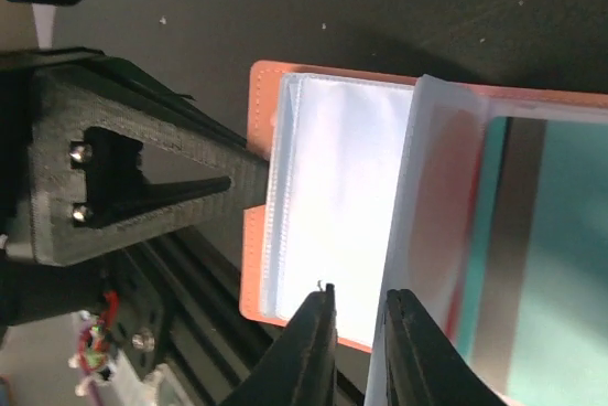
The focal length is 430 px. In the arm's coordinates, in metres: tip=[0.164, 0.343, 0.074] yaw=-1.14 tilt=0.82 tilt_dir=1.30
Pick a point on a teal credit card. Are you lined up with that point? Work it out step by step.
Teal credit card: pixel (574, 268)
Spot straight below the gripper: (463, 273)
Error right in the image ≈ 0.030 m
Error up in the image ≈ 0.005 m
Image right, in the arm's axes = (cos(yaw), sin(yaw)) = (cos(-1.14), sin(-1.14)) = (0.418, -0.909)
Image up, in the arm's axes = (-sin(yaw), cos(yaw)) = (0.909, 0.418)
Move = error right * image right + error up * image up = 0.030 * (0.418, -0.909) + 0.005 * (0.909, 0.418) = (0.017, -0.025) m
New position = tip + move = (0.164, 0.343) + (0.017, -0.025) = (0.181, 0.318) m
Length of the move = sqrt(0.017^2 + (-0.025)^2) = 0.030 m
Lined up (within 0.02 m)? 0.030 >= 0.02, so no
